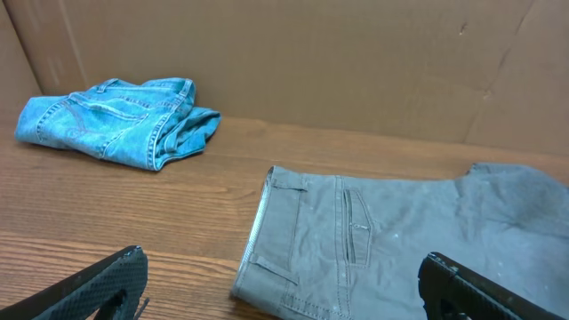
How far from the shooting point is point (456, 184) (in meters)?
0.436

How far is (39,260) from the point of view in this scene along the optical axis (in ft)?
0.893

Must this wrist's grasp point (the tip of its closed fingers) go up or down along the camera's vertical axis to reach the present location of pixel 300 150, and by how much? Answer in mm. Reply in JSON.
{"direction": "up", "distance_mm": 52}

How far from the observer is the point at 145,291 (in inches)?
10.14

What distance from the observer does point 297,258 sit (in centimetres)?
30.8

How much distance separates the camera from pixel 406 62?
1.774 ft

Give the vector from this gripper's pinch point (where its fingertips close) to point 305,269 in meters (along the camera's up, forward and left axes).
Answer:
(-0.079, 0.202, -0.021)

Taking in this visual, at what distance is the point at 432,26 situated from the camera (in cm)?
50.7

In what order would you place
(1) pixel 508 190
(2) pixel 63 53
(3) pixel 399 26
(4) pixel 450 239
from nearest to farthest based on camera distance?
(4) pixel 450 239
(1) pixel 508 190
(3) pixel 399 26
(2) pixel 63 53

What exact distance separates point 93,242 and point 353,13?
1.671 ft

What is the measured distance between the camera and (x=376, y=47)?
20.82 inches

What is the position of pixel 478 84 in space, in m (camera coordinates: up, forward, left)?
(0.148, 0.557, -0.376)

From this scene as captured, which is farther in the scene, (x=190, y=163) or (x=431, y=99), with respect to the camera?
(x=431, y=99)

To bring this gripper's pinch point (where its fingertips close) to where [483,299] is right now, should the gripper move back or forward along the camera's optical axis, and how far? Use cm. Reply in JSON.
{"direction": "back", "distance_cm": 2.9}

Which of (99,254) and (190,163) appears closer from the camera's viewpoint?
(99,254)

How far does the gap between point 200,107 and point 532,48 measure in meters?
0.642

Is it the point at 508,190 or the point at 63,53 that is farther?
the point at 63,53

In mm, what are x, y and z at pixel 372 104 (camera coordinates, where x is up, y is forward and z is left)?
(115, 587, -175)

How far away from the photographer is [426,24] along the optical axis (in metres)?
0.505

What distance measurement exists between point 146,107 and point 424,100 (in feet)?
1.714

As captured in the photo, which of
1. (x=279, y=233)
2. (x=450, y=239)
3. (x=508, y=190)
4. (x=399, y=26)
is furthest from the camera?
(x=399, y=26)

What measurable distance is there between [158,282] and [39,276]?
0.344ft

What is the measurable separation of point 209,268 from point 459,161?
495 mm

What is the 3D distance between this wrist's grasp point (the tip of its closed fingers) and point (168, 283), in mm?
218

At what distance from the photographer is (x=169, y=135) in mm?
435

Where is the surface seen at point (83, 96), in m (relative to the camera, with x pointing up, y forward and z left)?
(0.111, 0.493, 0.350)

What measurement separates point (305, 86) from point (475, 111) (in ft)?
1.152
